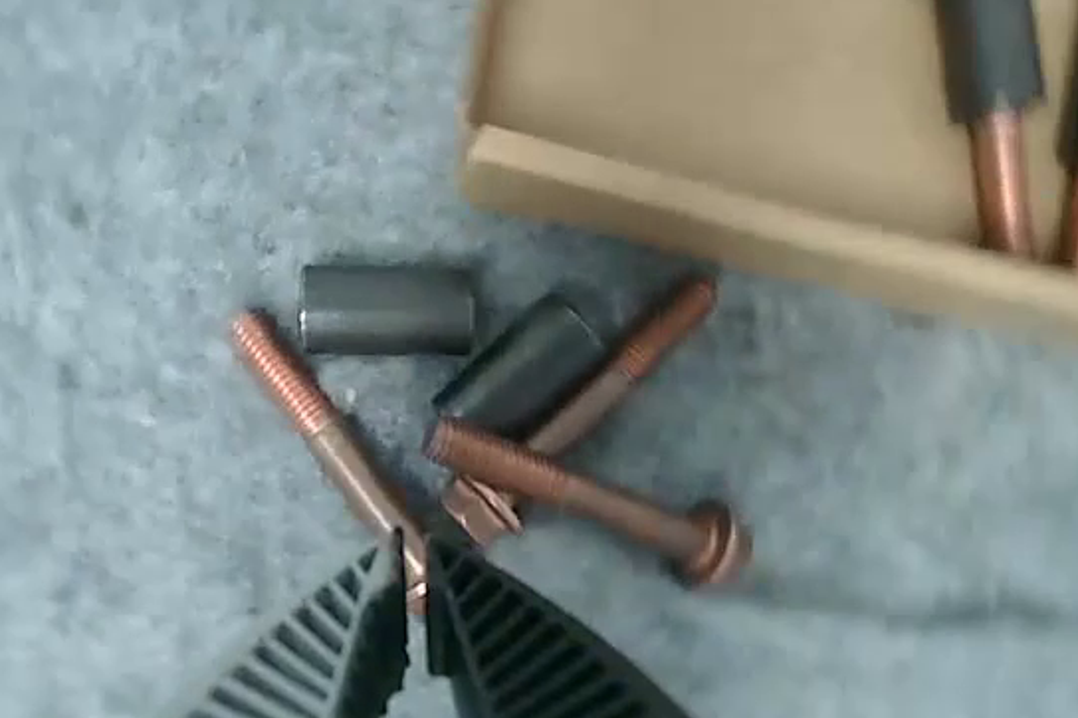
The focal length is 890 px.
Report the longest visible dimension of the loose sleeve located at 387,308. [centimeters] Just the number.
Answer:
3.5
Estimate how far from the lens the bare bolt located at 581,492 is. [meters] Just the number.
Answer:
0.178
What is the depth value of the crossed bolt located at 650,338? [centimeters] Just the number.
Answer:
18.5
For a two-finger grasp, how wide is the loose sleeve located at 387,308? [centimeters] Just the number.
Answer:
1.8
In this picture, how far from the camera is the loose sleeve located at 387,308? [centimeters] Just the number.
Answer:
17.5
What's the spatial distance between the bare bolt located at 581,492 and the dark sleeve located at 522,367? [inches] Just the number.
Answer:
1.1
